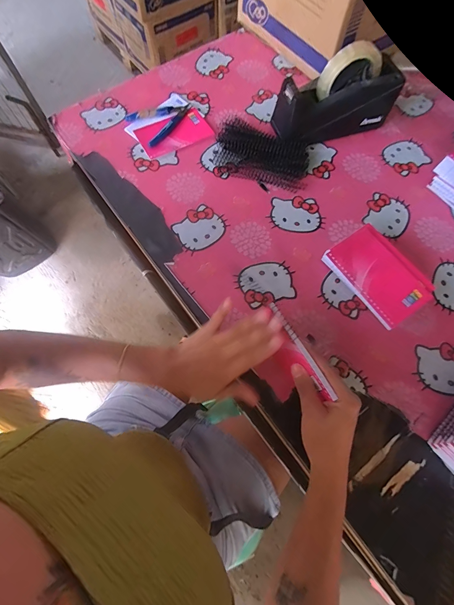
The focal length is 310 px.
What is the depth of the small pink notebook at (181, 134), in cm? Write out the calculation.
Opposite edges: (142, 146), (206, 121)
True span ≈ 12.7 cm
Span in the image = √((206 - 142)² + (146 - 121)²) = 69 px
Distance from the camera = focal length × true span / span in the image = 310 × 12.7 / 69 = 57.1 cm
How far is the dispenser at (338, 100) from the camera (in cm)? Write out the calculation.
Opposite edges: (276, 135), (399, 69)
True span ≈ 23.4 cm
Span in the image = √((399 - 276)² + (135 - 69)²) = 140 px
Distance from the camera = focal length × true span / span in the image = 310 × 23.4 / 140 = 51.8 cm
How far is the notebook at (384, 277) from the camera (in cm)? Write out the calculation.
Opposite edges: (345, 239), (415, 312)
True span ≈ 13.9 cm
Span in the image = √((415 - 345)² + (312 - 239)²) = 101 px
Distance from the camera = focal length × true span / span in the image = 310 × 13.9 / 101 = 42.7 cm
